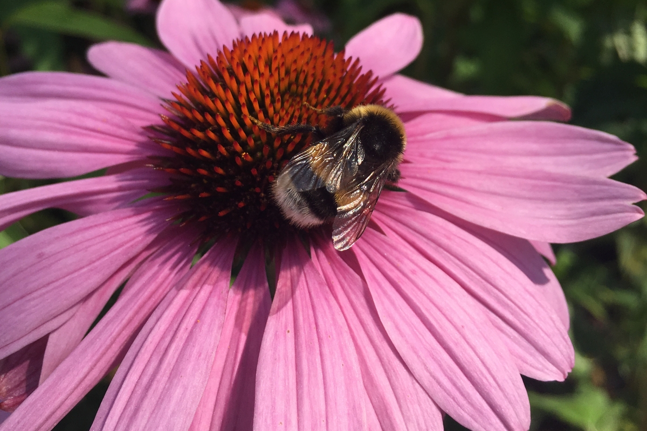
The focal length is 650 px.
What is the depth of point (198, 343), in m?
0.075
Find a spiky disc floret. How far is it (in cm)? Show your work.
Pixel: (237, 144)
Endpoints: (177, 217), (324, 41)
Size in pixels = √((324 - 177)² + (217 - 41)²) = 229 px
Physical size ≈ 3.2 cm
Distance from the camera = focal length · physical size / size in pixels = 650 · 3.2 / 229 = 9.1 cm
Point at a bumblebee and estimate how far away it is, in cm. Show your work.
Pixel: (341, 171)
Endpoints: (295, 224), (390, 110)
Size in pixels = √((390 - 295)² + (224 - 110)²) = 148 px
Physical size ≈ 1.8 cm
Distance from the camera = focal length · physical size / size in pixels = 650 · 1.8 / 148 = 7.9 cm
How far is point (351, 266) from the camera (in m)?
0.088
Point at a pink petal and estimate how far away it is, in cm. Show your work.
Pixel: (520, 147)
Endpoints: (408, 139), (636, 157)
Size in pixels = √((636 - 408)² + (157 - 139)²) = 229 px
Physical size ≈ 3.2 cm
Distance from the camera = focal length · physical size / size in pixels = 650 · 3.2 / 229 = 9.1 cm
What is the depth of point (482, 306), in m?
0.082
